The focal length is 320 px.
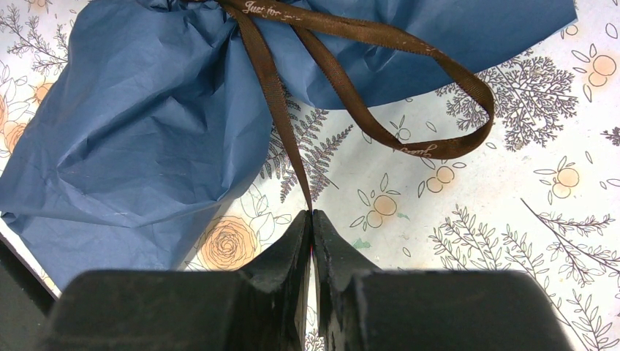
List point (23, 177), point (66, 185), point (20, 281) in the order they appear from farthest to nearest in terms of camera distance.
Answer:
point (20, 281) → point (23, 177) → point (66, 185)

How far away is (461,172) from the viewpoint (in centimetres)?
17.2

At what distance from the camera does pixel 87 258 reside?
16.5cm

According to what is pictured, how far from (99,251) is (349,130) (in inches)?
5.91

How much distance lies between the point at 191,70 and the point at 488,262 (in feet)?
0.577

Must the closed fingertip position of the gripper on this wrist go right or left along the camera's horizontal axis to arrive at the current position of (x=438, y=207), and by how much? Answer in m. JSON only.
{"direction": "right", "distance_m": 0.070}

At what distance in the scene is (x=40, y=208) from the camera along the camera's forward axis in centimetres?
13.9

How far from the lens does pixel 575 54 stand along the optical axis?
6.41 inches

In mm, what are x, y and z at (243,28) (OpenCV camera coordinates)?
(-32, -68, 142)

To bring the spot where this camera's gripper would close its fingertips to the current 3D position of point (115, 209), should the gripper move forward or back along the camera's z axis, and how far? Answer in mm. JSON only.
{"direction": "back", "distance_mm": 19}

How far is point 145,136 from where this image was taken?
0.140m

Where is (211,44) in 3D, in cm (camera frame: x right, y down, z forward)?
(-4.5, -6.0, 14.0)

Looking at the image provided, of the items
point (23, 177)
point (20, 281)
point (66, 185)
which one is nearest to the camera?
point (66, 185)

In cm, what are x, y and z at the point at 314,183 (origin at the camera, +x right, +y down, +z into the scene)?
(0.1, 0.3, 18.6)

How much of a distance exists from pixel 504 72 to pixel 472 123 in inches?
1.26

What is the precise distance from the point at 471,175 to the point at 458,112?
35mm

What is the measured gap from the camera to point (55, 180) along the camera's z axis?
0.131 meters

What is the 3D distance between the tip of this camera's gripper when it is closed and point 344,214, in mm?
38

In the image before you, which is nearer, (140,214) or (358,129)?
(140,214)

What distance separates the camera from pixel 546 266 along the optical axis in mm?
163

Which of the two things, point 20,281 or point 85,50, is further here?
point 20,281

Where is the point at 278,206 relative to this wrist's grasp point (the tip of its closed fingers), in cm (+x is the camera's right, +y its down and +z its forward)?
(-2.0, -0.2, 4.0)

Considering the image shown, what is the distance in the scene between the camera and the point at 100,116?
0.421ft

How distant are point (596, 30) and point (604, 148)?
6.1 centimetres

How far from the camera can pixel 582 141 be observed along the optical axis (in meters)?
0.161

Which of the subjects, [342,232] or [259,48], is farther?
[342,232]

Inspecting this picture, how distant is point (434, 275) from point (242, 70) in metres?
0.134
